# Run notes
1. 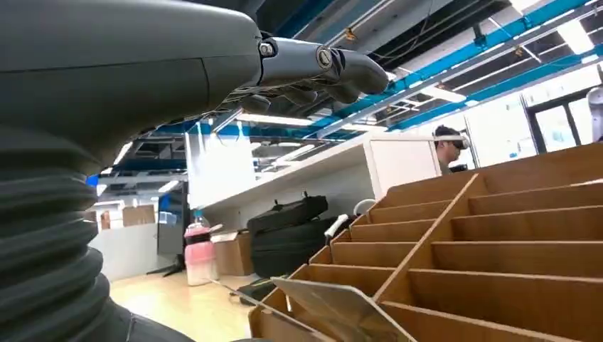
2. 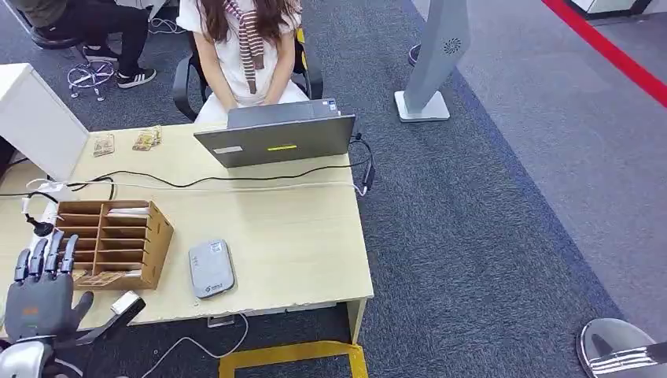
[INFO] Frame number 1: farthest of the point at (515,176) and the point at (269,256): point at (269,256)
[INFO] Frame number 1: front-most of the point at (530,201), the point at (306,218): point at (530,201)
